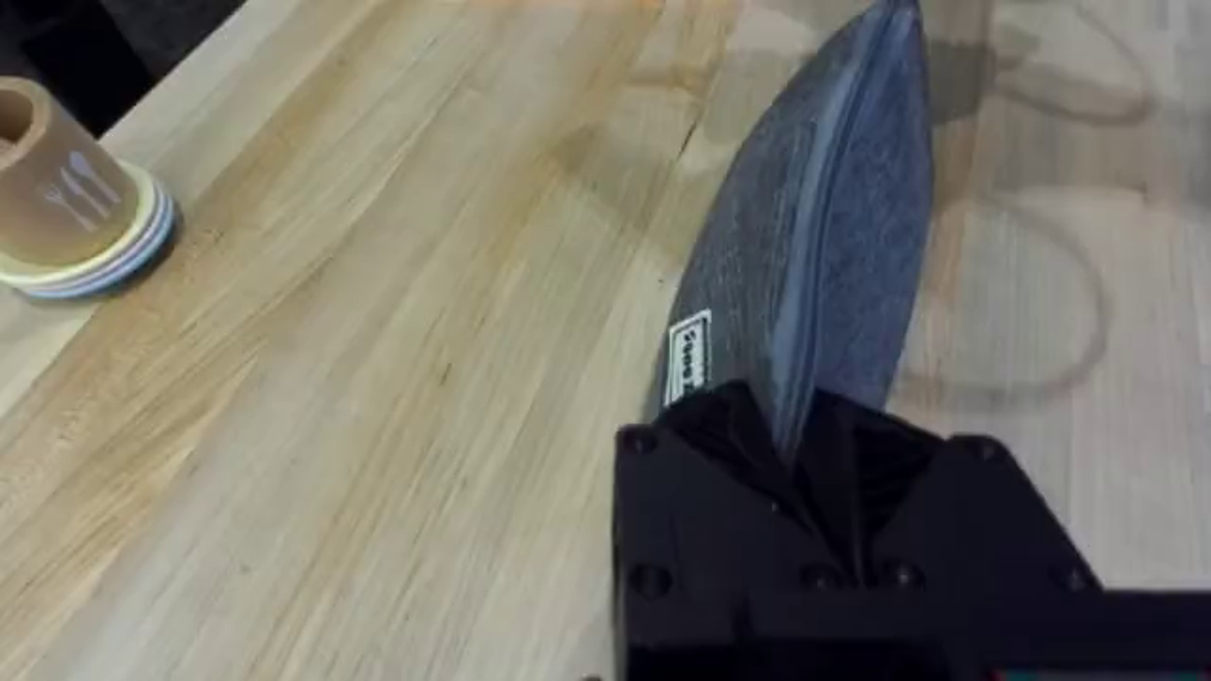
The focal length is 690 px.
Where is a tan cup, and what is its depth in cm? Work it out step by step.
Pixel: (69, 192)
Edges: (69, 114), (69, 263)
Span in the image = 263 - 114 = 149 px
Physical span: about 6.4 cm
Distance = focal length * physical span / span in the image = 690 * 6.4 / 149 = 29.6 cm
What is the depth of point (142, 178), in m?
0.334
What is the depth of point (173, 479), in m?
0.271
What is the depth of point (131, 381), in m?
0.297
